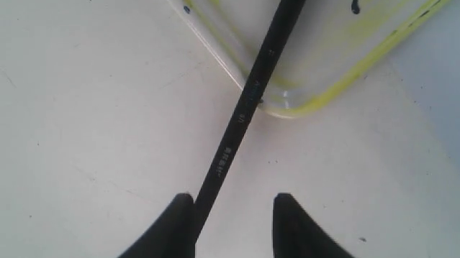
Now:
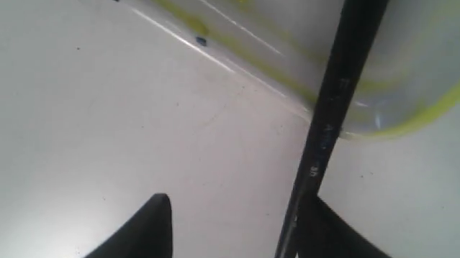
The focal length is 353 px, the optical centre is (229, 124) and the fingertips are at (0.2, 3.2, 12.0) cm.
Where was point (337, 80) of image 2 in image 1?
[268, 50]
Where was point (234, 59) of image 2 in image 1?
[204, 31]
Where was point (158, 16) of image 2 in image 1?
out of view
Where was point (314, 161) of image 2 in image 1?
[243, 109]
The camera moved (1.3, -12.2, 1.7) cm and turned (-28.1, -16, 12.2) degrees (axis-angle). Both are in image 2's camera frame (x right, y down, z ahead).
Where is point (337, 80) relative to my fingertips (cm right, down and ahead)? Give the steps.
Same point in image 1: (268, 50)
Lens distortion: small
With the camera's turn undone = (268, 50) rotated by (28.1, 16, -12.2) degrees = (356, -212)
Disparity in y = -212 - 80 = -292 px
Pixels from centre = -212 - 124 = -336 px
Depth = (focal length * move down - pixels from centre * move ahead) / disparity = (353 * (-12.2) - (-336) * 1.7) / (-292) = (-4306.6 - (-571.2)) / (-292) = -3735.4 / (-292) = 12.8 cm
Right of the camera = (x - centre x) * depth / focal length = (337 - 229) * 12.8 / 353 = 3.9 cm
Down from the camera = (y - centre y) * depth / focal length = (80 - 124) * 12.8 / 353 = -1.6 cm
From the fingertips = (right, down, depth) - fingertips = (3.9, -1.6, 12.8) - (0.2, 3.2, 12.0) = (3.7, -4.8, 0.8) cm
Would closing now pinch that exact spot? no
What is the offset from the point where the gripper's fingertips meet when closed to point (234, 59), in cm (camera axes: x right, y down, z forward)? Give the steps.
Same point in image 1: (204, 31)
Lens distortion: small
With the camera's turn undone = (204, 31) rotated by (28.1, 16, -12.2) degrees = (264, -207)
Disparity in y = -207 - 59 = -266 px
Pixels from centre = -207 - 124 = -331 px
Depth = (focal length * move down - pixels from centre * move ahead) / disparity = (353 * (-12.2) - (-331) * 1.7) / (-266) = (-4306.6 - (-562.7)) / (-266) = -3743.9 / (-266) = 14.1 cm
Right of the camera = (x - centre x) * depth / focal length = (234 - 229) * 14.1 / 353 = 0.2 cm
Down from the camera = (y - centre y) * depth / focal length = (59 - 124) * 14.1 / 353 = -2.6 cm
From the fingertips = (right, down, depth) - fingertips = (0.2, -2.6, 14.1) - (0.2, 3.2, 12.0) = (0.0, -5.8, 2.1) cm
Would closing now pinch that exact spot? no
